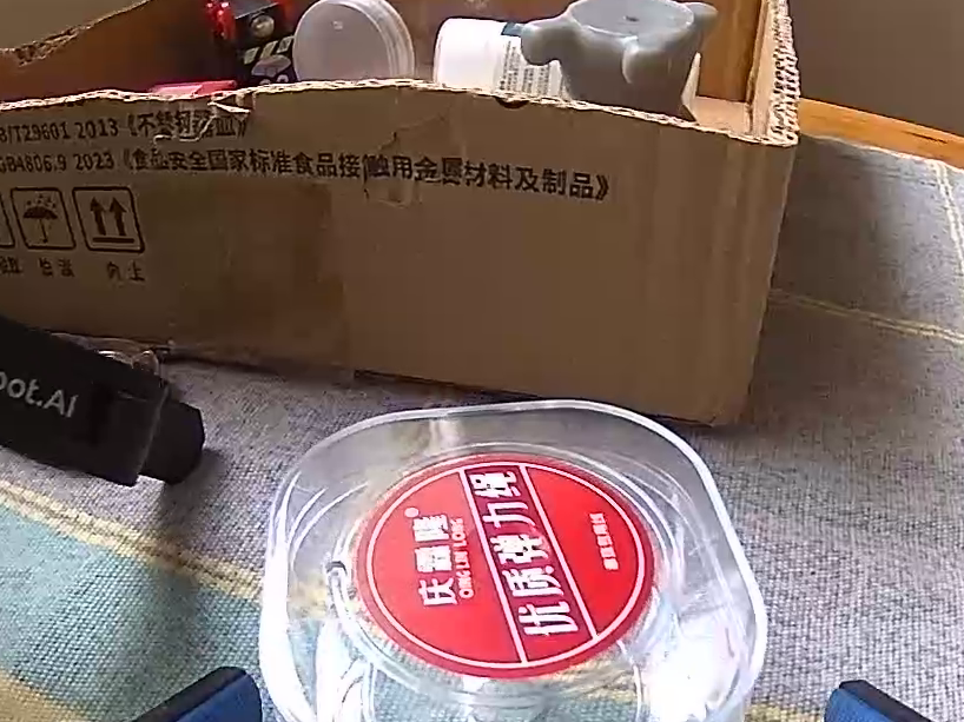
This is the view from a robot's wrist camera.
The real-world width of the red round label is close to 4.3 cm.
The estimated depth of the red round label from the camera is 11.3 cm.
